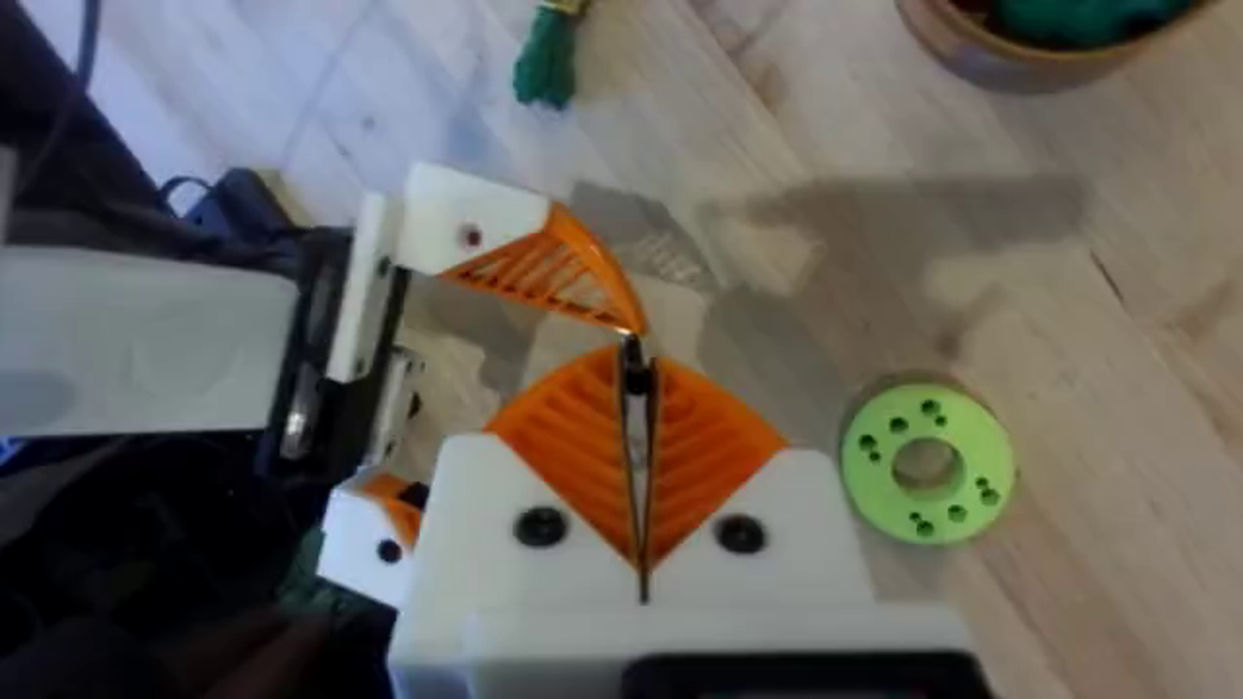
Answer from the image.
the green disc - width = 9.2 centimetres
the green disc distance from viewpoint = 38.7 centimetres
